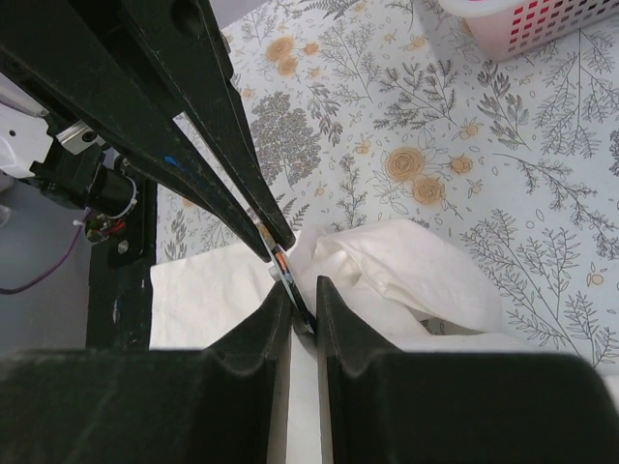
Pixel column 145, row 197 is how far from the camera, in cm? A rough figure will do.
54
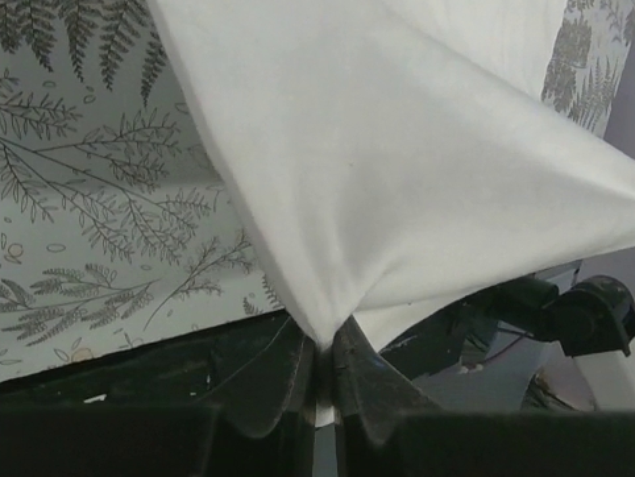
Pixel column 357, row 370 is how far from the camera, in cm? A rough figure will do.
9
